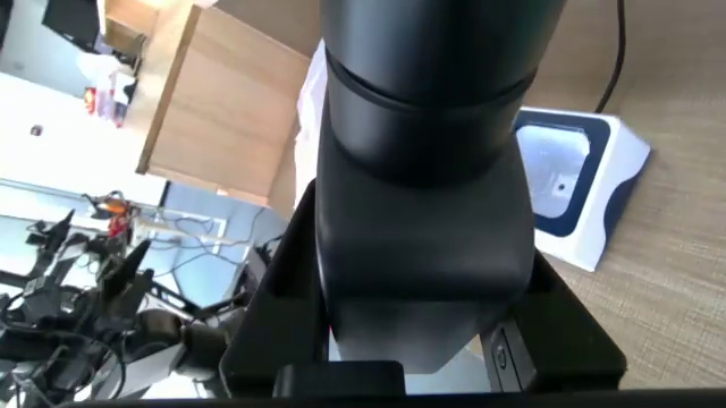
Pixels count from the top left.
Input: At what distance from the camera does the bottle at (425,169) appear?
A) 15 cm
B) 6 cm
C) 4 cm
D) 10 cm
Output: B
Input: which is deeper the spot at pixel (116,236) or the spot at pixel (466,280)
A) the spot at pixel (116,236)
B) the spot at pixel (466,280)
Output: A
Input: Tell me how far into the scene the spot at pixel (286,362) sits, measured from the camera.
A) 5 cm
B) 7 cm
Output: B
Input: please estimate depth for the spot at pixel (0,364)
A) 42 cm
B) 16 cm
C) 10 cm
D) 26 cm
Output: A
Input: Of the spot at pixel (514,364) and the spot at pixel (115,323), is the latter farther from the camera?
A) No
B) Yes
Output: B
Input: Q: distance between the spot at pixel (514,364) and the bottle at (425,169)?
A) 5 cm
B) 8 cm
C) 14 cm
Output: A
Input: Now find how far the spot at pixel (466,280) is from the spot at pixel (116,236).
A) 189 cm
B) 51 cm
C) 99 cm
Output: A
